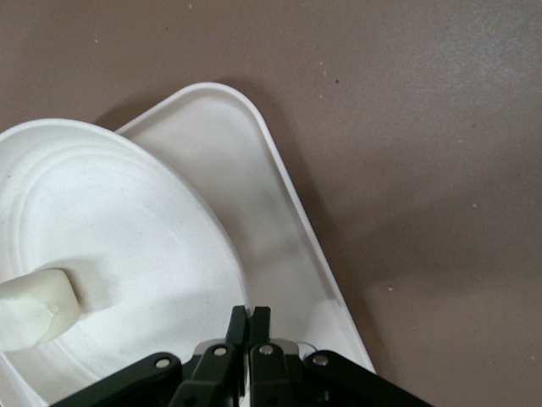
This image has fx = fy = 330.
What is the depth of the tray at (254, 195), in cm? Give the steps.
Actual size ≈ 18.7 cm
Opposite edges: (169, 97), (371, 363)
Size in the image = √((371 - 169)² + (363 - 97)²) = 334 px
Distance = focal length · actual size / size in the image = 330 · 18.7 / 334 = 18.5 cm
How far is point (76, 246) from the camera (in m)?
0.19
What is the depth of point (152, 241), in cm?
17.5
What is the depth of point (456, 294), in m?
0.17
